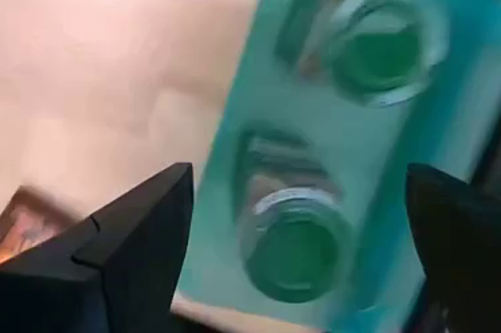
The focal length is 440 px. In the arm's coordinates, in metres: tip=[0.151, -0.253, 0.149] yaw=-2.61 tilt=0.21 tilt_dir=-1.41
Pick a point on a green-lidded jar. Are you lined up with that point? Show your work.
Green-lidded jar: pixel (293, 230)
Spot straight below the gripper: (257, 93)
Error right in the picture ≈ 0.007 m
Error up in the picture ≈ -0.039 m
Picture right, in the arm's axes = (cos(yaw), sin(yaw)) = (cos(-2.61), sin(-2.61)) = (-0.862, -0.507)
Picture up, in the arm's axes = (-sin(yaw), cos(yaw)) = (0.507, -0.862)
Move = error right × picture right + error up × picture up = 0.007 × (-0.862, -0.507) + (-0.039) × (0.507, -0.862) = (-0.026, 0.030) m
New position = tip + move = (0.151, -0.253) + (-0.026, 0.030) = (0.125, -0.223) m
Distance to move = √((-0.026)² + 0.030²) = 0.040 m
Lined up (within 0.02 m)? 0.040 ≥ 0.02, so no
